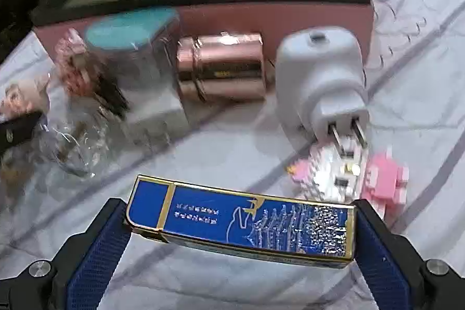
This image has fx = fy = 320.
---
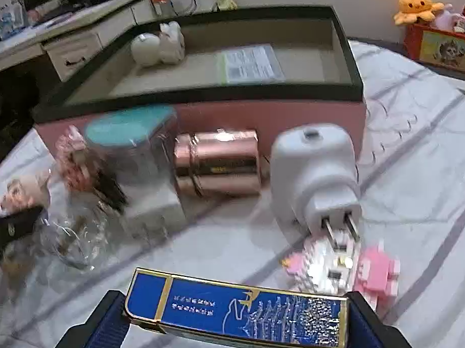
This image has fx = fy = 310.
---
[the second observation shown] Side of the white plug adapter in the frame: right.
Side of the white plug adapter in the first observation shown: right.
